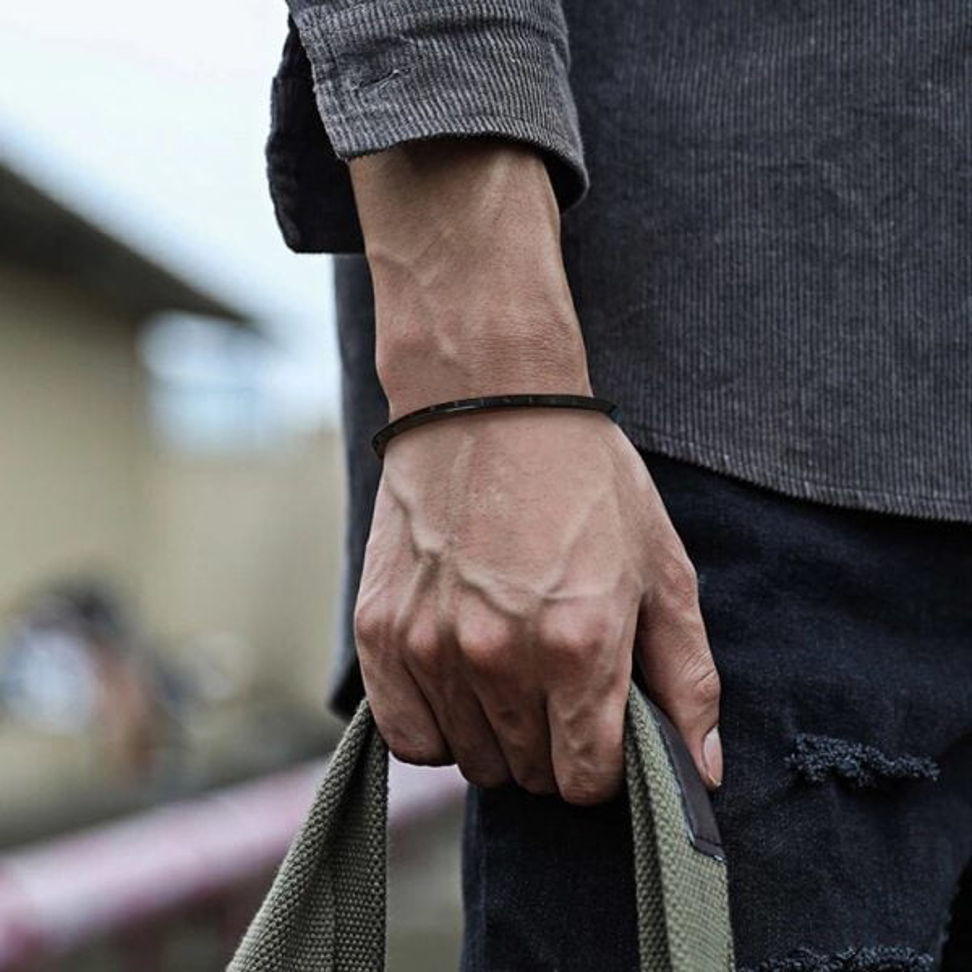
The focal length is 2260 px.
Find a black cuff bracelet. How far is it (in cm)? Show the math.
Pixel: (488, 405)
Edge pixels: (375, 434), (611, 402)
Span in the image = √((611 - 375)² + (434 - 402)²) = 238 px
Real span ≈ 6.6 cm
Depth = focal length · real span / span in the image = 2260 · 6.6 / 238 = 62.7 cm
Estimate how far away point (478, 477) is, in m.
0.608
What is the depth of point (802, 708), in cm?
64.4
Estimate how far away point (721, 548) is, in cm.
65.4
